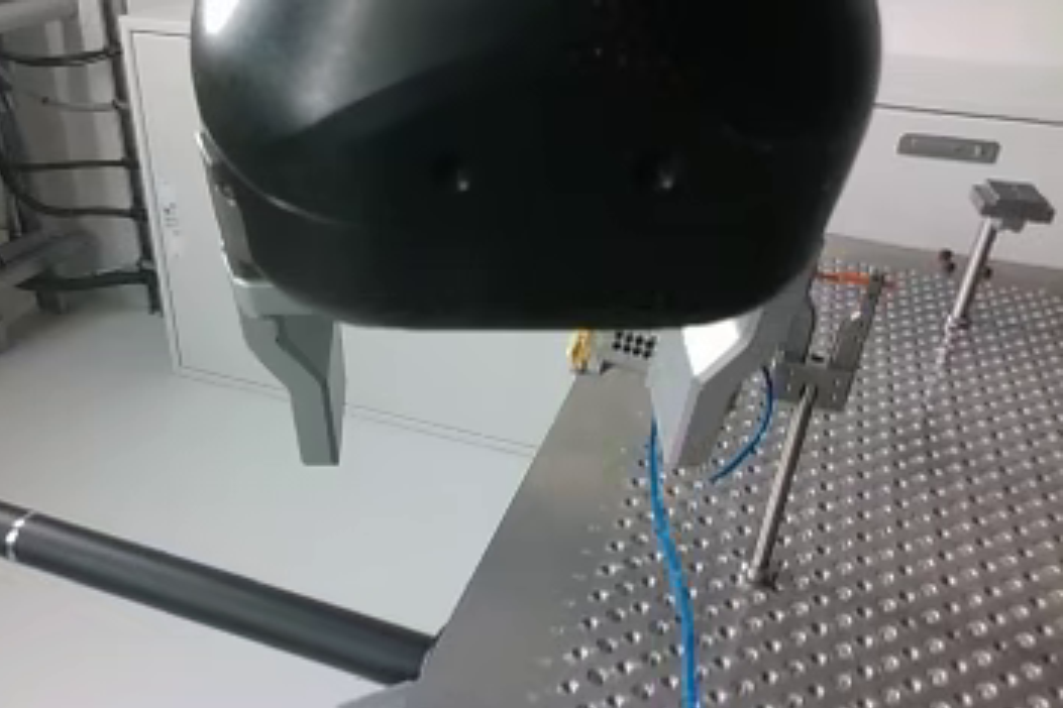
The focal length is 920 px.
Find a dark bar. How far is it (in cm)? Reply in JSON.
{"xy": [325, 633], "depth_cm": 46.9}
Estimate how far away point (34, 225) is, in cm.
206.1
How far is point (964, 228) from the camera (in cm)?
123.6
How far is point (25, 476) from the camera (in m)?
1.629
